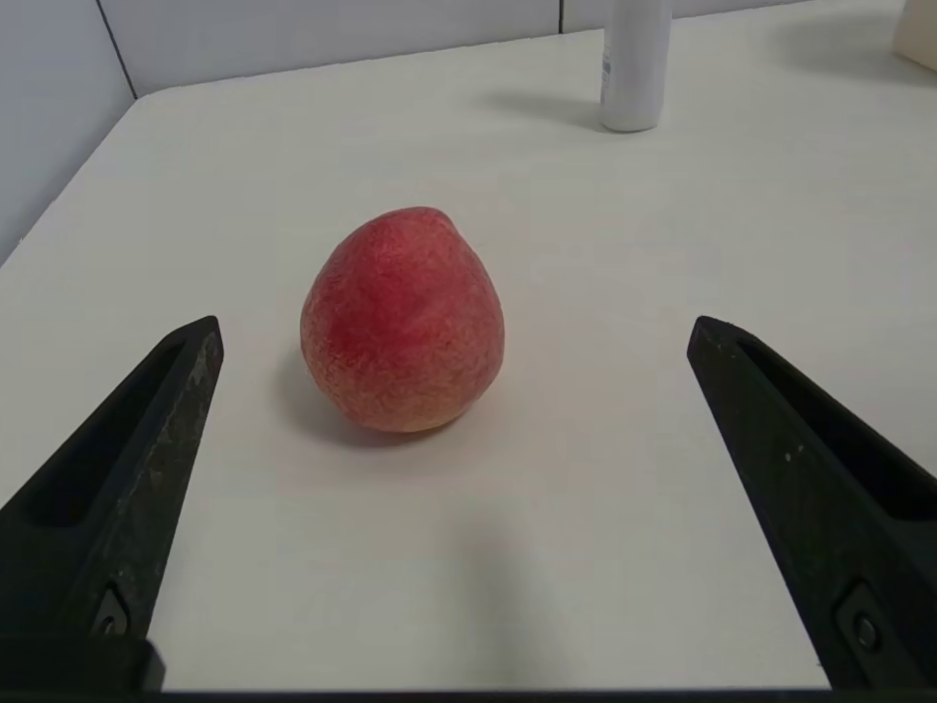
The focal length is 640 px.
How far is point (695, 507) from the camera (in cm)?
20.2
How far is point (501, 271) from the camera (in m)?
0.31
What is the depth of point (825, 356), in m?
0.24
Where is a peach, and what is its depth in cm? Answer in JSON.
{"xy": [404, 321], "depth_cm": 20.0}
